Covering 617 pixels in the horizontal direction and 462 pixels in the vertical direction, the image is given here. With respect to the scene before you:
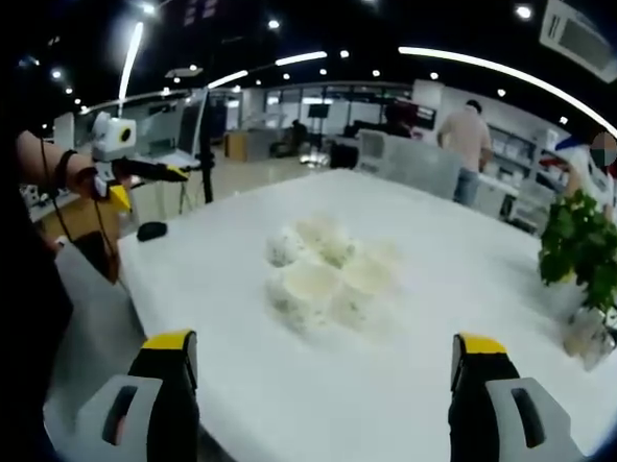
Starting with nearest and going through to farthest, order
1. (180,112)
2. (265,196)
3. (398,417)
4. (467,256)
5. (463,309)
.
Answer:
(398,417), (463,309), (467,256), (265,196), (180,112)

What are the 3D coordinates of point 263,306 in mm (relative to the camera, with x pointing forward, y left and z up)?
(340, 74, -121)

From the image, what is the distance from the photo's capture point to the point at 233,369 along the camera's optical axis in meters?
0.23

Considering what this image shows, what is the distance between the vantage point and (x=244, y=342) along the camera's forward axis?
0.896ft

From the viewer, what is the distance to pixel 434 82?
11.540 ft

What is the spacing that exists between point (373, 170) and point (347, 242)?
207.0 cm

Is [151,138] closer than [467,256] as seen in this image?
No

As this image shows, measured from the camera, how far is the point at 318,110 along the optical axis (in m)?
4.30

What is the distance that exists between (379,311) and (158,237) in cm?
56.2

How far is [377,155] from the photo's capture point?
2161 millimetres

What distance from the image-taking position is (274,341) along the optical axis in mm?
280

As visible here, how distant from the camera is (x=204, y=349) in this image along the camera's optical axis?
251mm

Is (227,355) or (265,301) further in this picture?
(265,301)

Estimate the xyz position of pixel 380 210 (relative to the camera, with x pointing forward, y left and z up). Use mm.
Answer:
(743, -250, 74)

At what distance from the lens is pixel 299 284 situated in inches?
10.80

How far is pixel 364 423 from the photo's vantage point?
0.17m

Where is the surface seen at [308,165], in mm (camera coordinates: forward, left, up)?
(4837, 9, 1476)

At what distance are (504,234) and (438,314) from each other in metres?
0.70

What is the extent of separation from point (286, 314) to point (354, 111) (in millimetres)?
5631

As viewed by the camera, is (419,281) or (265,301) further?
(419,281)

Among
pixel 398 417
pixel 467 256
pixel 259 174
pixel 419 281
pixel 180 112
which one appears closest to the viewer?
pixel 398 417

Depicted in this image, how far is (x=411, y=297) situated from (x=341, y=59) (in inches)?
219.26

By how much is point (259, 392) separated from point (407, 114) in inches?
121.48
